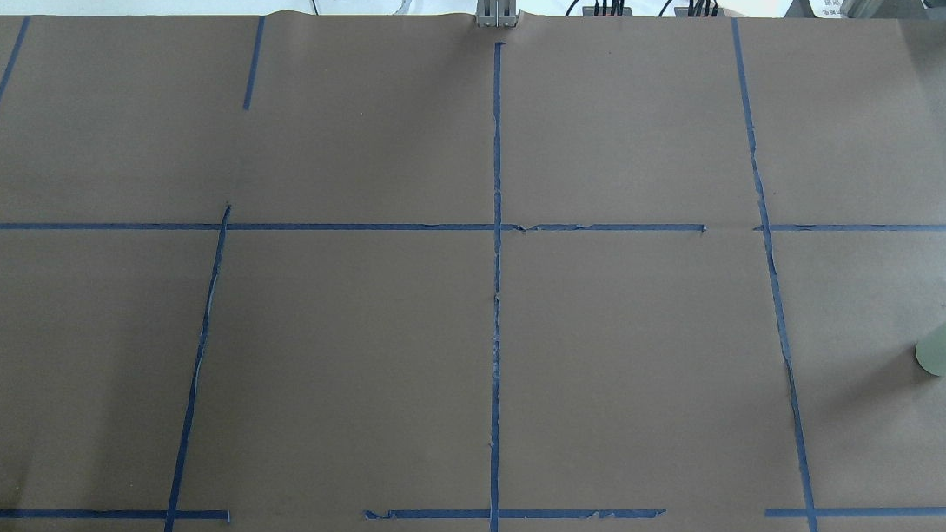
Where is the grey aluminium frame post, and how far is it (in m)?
(495, 7), 0.994 m
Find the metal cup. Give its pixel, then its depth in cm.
(860, 3), 107.4 cm
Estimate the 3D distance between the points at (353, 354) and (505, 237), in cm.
27.1
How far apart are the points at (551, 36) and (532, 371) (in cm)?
58.1
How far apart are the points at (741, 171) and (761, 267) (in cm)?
16.3
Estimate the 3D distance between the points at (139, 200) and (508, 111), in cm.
57.4
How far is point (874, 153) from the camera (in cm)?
94.3
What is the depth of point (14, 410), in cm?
79.2
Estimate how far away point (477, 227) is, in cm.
89.5
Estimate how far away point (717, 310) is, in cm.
85.4
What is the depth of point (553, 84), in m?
0.988
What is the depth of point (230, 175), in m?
0.927
